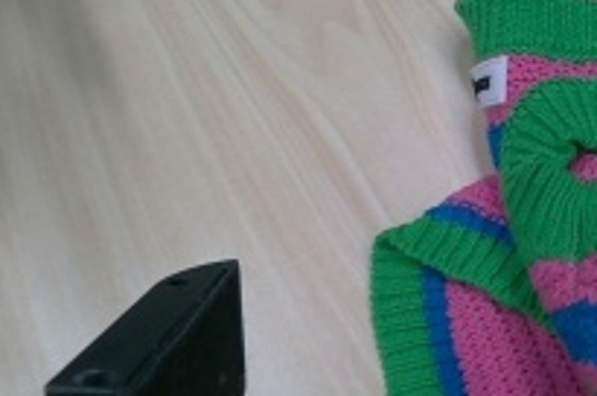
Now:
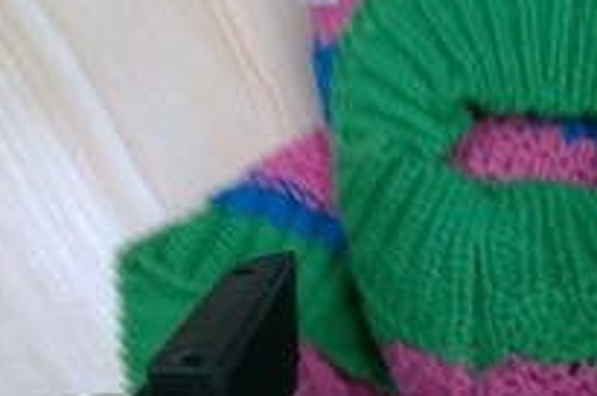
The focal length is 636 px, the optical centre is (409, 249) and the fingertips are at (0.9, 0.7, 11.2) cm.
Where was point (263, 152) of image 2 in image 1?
[453, 190]
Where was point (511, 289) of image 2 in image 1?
[596, 223]
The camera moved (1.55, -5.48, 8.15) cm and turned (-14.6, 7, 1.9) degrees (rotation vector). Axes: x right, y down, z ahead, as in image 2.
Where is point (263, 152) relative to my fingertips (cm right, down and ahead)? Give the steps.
Match in image 1: (453, 190)
Lens distortion: small
Corrected for the turn = (453, 190) rotated by (14.6, -7, -1.9) degrees = (370, 19)
Disparity in y = 19 - 152 = -133 px
Pixels from centre = 19 - 249 = -230 px
Depth = (focal length * move down - pixels from centre * move ahead) / disparity = (636 * (-5.48) - (-230) * 8.15) / (-133) = (-3485.28 - (-1874.5)) / (-133) = -1610.78 / (-133) = 12.1 cm
Right of the camera = (x - centre x) * depth / focal length = (263 - 409) * 12.1 / 636 = -2.8 cm
Down from the camera = (y - centre y) * depth / focal length = (152 - 249) * 12.1 / 636 = -1.8 cm
Offset = (right, down, depth) - fingertips = (-2.8, -1.8, 12.1) - (0.9, 0.7, 11.2) = (-3.7, -2.5, 0.9) cm
Would the fingertips close on that exact spot? no
